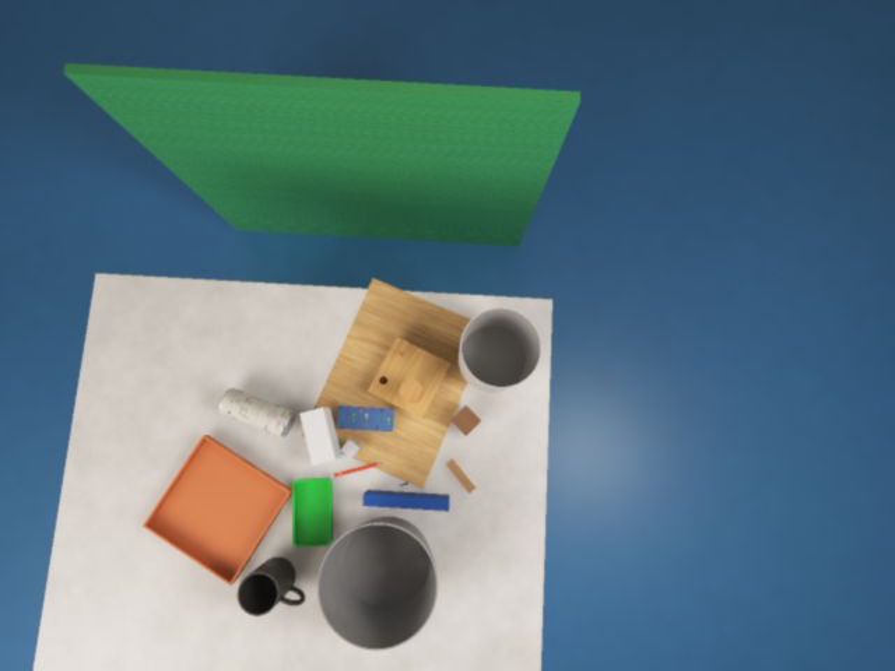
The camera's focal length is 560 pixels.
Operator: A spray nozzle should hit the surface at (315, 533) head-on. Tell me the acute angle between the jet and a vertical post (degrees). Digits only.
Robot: 0
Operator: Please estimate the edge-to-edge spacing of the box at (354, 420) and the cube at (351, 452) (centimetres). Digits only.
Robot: 1.8
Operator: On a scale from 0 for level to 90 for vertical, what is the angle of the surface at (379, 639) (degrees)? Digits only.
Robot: 86
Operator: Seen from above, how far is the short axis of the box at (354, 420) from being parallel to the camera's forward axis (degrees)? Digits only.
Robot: 4
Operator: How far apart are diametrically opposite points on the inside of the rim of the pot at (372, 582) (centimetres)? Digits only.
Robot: 19.0
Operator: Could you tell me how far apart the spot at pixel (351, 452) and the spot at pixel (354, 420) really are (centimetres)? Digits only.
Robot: 6.0
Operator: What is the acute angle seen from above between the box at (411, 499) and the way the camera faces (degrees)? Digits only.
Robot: 87
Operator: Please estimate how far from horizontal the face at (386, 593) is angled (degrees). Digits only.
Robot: 0
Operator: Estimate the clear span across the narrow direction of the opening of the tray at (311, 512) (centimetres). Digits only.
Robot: 6.2
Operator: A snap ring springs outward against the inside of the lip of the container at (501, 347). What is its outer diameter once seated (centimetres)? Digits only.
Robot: 13.3
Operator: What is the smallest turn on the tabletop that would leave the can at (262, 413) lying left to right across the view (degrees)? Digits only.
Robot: 21
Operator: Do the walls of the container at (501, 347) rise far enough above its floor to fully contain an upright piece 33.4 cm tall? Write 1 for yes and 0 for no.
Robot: 0
